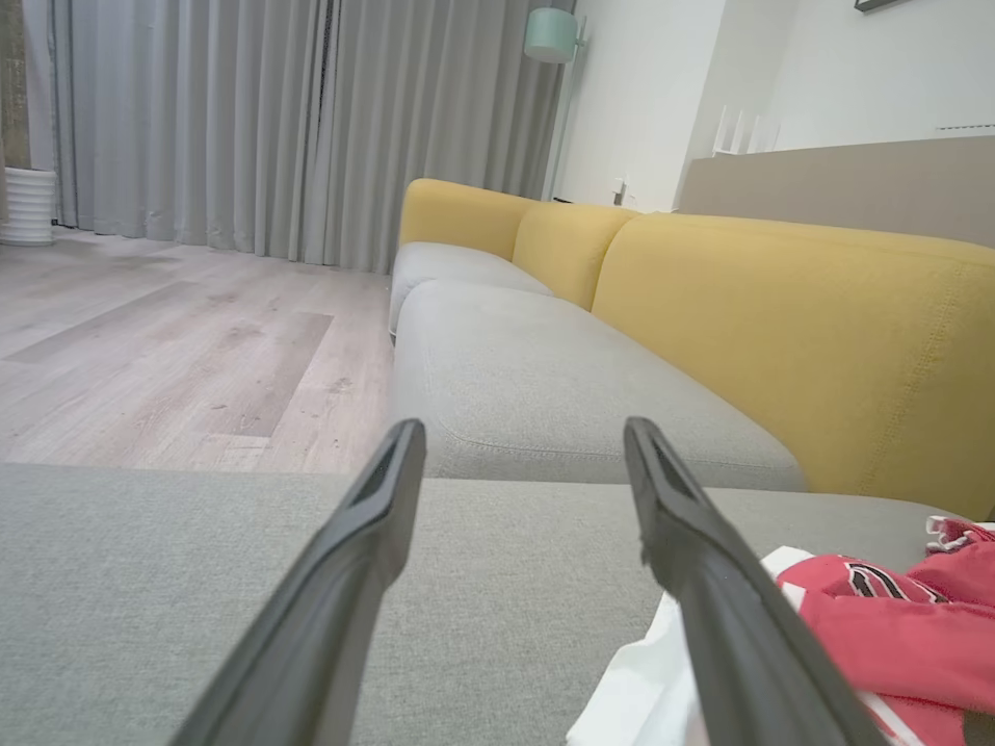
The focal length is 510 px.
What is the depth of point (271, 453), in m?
1.09
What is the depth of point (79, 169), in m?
2.83
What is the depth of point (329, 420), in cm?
128.4
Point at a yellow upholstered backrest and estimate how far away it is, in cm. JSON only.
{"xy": [874, 338], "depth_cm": 70.6}
